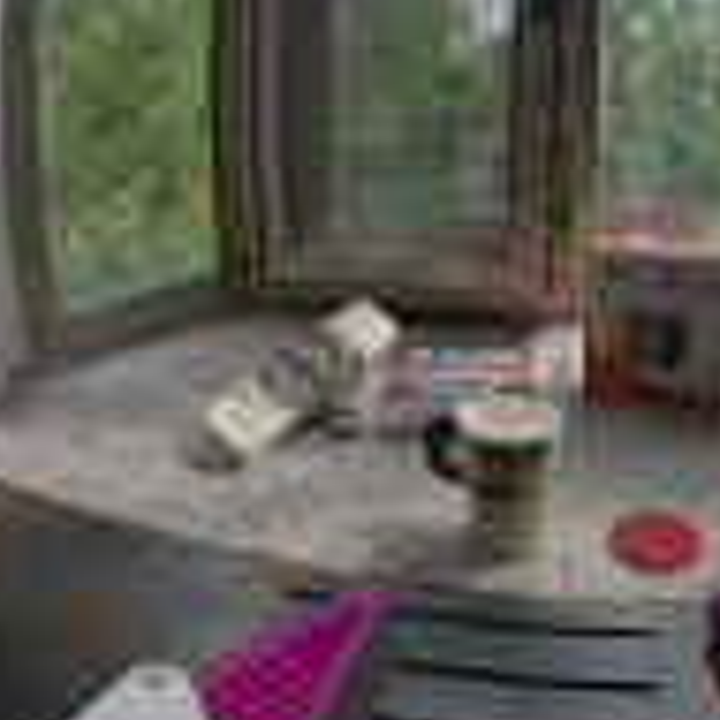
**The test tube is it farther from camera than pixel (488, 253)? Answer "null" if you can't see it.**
null

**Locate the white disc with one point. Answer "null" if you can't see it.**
null

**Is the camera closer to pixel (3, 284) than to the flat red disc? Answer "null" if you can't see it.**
Nope

